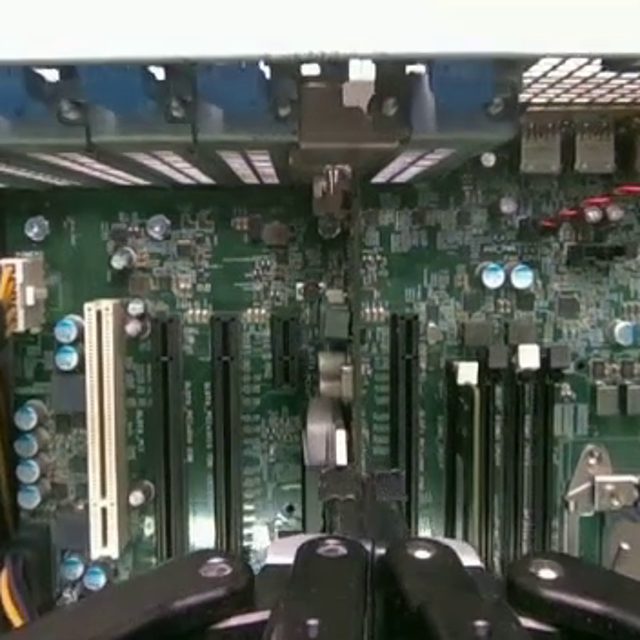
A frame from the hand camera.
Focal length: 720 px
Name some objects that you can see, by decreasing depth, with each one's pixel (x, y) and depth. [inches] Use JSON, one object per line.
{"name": "black memory slot", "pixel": [540, 497], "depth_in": 9.9}
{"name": "black memory slot", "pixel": [168, 384], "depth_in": 9.7}
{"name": "black memory slot", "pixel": [226, 351], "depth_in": 9.7}
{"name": "blue capacitor", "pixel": [71, 570], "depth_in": 9.6}
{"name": "blue capacitor", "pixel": [95, 579], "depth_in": 9.6}
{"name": "black memory slot", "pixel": [286, 340], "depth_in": 9.6}
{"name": "blue capacitor", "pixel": [28, 417], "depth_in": 9.6}
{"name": "blue capacitor", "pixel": [26, 444], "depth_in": 9.6}
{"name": "blue capacitor", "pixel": [28, 473], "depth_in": 9.6}
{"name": "blue capacitor", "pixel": [28, 497], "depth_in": 9.5}
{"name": "black memory slot", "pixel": [404, 331], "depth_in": 9.5}
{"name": "blue capacitor", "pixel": [491, 275], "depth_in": 9.5}
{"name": "blue capacitor", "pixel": [520, 277], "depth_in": 9.5}
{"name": "blue capacitor", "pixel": [66, 357], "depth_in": 9.5}
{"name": "blue capacitor", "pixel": [66, 331], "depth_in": 9.5}
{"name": "white expansion slot", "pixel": [102, 319], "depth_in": 9.2}

